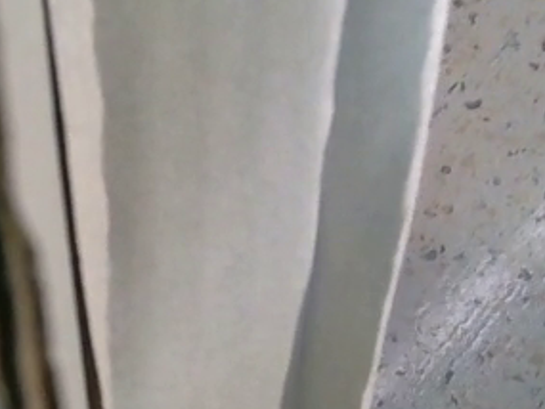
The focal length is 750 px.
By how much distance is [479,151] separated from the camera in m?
0.19

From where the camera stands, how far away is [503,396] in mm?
204

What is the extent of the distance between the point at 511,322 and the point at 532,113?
0.05 meters

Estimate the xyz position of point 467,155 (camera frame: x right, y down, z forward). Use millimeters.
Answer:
(48, -12, 193)

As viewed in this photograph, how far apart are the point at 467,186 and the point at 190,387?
15.6cm

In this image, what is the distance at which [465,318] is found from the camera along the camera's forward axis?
0.20 m

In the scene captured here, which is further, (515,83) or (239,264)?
(515,83)

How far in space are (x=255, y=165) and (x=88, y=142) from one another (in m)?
0.01

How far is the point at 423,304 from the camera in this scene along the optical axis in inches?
7.83

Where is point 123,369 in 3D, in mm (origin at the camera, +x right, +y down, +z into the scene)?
(-10, 11, 47)

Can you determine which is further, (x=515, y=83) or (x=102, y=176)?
(x=515, y=83)

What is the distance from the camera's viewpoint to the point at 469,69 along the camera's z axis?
19.0 cm

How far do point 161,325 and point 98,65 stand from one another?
0.02 metres

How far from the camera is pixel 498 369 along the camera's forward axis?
20.3 centimetres

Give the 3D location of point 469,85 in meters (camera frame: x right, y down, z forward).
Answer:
(0.048, -0.029, 0.190)

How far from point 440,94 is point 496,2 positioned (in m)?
0.03

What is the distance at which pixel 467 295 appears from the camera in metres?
0.20

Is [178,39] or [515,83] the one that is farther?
[515,83]

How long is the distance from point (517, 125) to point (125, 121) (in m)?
0.17

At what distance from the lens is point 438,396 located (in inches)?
8.00

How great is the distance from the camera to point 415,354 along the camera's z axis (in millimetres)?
201
